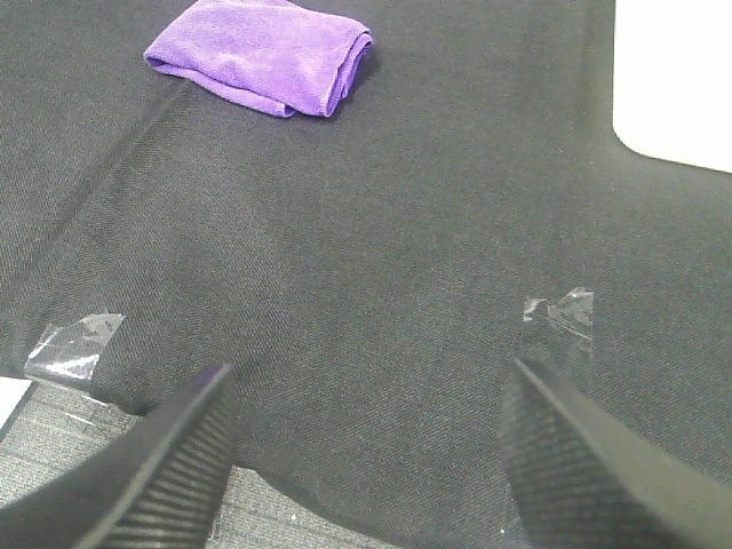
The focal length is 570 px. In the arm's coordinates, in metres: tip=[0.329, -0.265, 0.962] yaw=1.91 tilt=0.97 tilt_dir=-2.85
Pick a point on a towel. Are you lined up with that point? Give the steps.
Towel: pixel (265, 54)
Going straight down, the gripper lands: below the image
Error right in the image ≈ -0.066 m
Error up in the image ≈ 0.387 m
Image right, in the arm's axes = (cos(yaw), sin(yaw)) = (cos(1.91), sin(1.91)) = (-0.333, 0.943)
Image up, in the arm's axes = (-sin(yaw), cos(yaw)) = (-0.943, -0.333)
Move = error right * image right + error up * image up = -0.066 * (-0.333, 0.943) + 0.387 * (-0.943, -0.333) = (-0.343, -0.191) m
Target = tip + move = (0.329, -0.265) + (-0.343, -0.191) = (-0.014, -0.456) m
Distance to move = sqrt((-0.343)^2 + (-0.191)^2) = 0.393 m
Lined up (within 0.02 m)? 0.393 >= 0.02, so no
